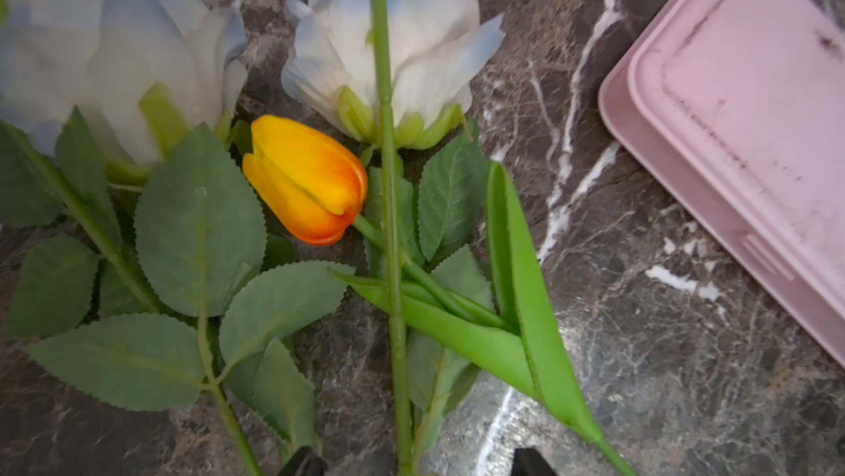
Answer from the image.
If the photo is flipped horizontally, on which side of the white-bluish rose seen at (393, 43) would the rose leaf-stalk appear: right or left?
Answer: right
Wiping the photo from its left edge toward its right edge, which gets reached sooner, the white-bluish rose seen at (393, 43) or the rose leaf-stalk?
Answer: the rose leaf-stalk
